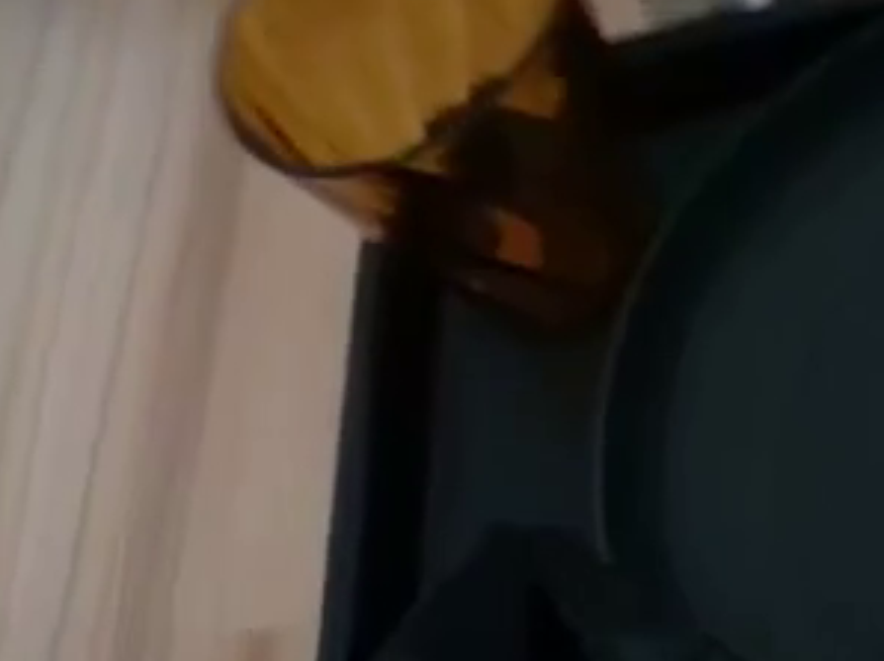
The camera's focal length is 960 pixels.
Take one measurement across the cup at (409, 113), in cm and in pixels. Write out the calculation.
Physical size ≈ 8.6 cm
Edges: (251, 152), (603, 66)
Size in pixels = √((603 − 251)² + (152 − 66)²) = 362 px
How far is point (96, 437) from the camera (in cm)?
37.7
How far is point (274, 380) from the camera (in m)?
0.349
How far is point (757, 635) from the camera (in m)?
0.242
